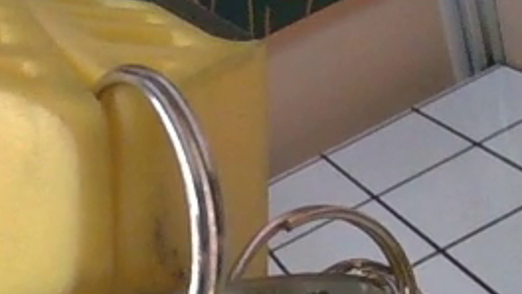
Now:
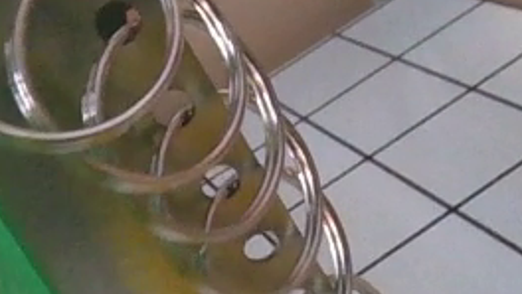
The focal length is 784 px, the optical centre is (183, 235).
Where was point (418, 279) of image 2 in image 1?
out of view
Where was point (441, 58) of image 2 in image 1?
out of view
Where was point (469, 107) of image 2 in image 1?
out of view
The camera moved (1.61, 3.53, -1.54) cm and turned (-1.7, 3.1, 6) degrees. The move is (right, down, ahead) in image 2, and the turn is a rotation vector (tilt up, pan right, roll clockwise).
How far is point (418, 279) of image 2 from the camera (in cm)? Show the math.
In image 1: out of view, so can't triangulate
Depth ≈ 48.1 cm
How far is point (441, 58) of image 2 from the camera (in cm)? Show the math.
In image 1: out of view, so can't triangulate
Depth ≈ 65.6 cm
